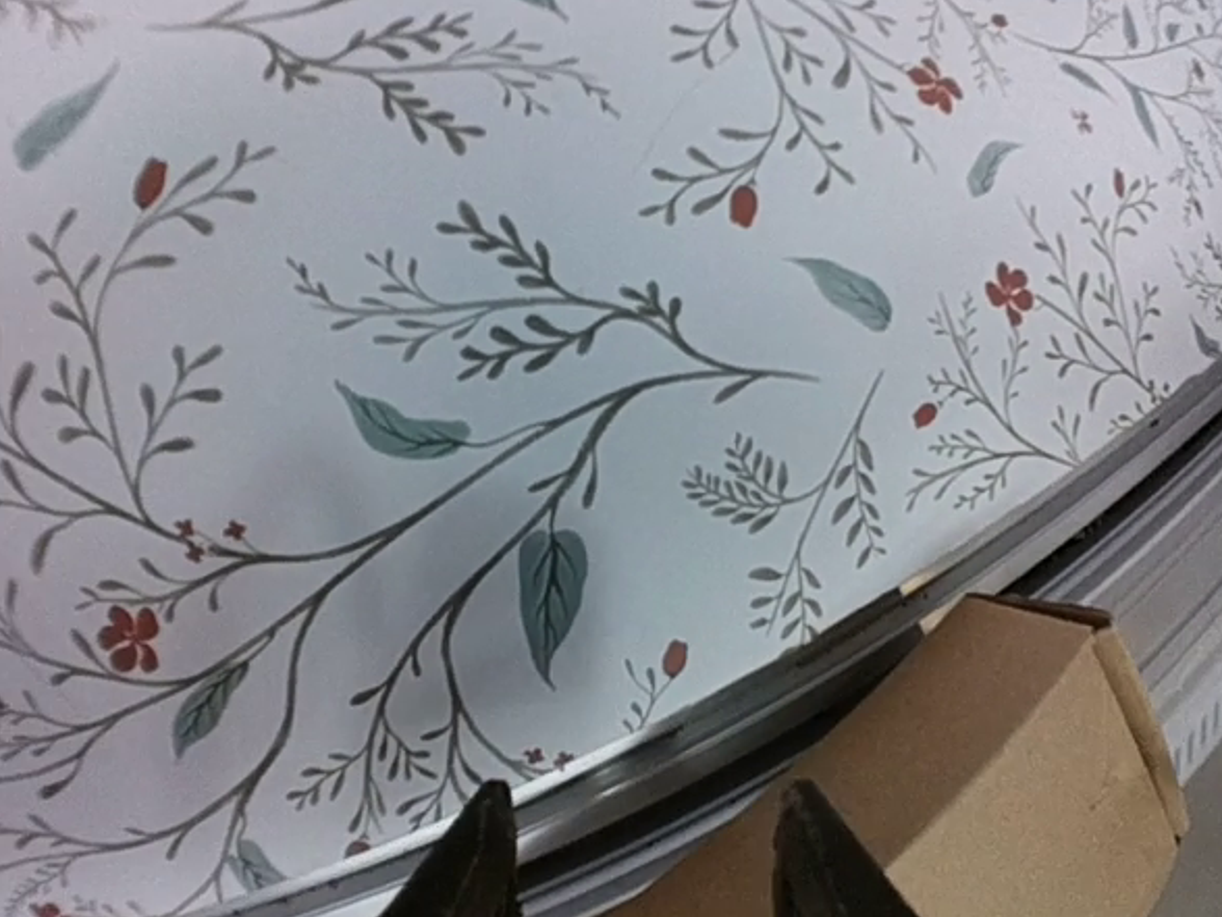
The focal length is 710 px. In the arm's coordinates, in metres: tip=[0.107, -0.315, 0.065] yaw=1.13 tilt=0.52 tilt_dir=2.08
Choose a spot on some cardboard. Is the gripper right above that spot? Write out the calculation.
Cardboard: at (1000, 772)
Where the gripper would land: (565, 688)
Error right in the image ≈ 0.076 m
Error up in the image ≈ -0.014 m
Image right, in the arm's axes = (cos(yaw), sin(yaw)) = (cos(1.13), sin(1.13)) = (0.427, 0.904)
Image up, in the arm's axes = (-sin(yaw), cos(yaw)) = (-0.904, 0.427)
Move = error right * image right + error up * image up = 0.076 * (0.427, 0.904) + (-0.014) * (-0.904, 0.427) = (0.045, 0.063) m
Goal = tip + move = (0.107, -0.315) + (0.045, 0.063) = (0.152, -0.252) m
Distance to move = sqrt(0.045^2 + 0.063^2) = 0.077 m
Lined up (within 0.02 m)? 0.077 >= 0.02, so no
